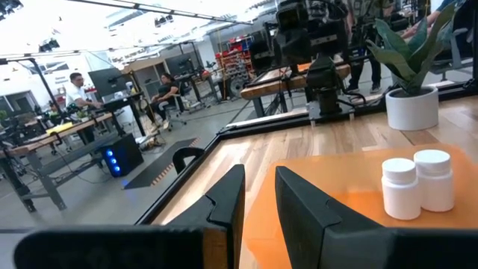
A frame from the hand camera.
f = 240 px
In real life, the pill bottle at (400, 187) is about 3.1 in long.
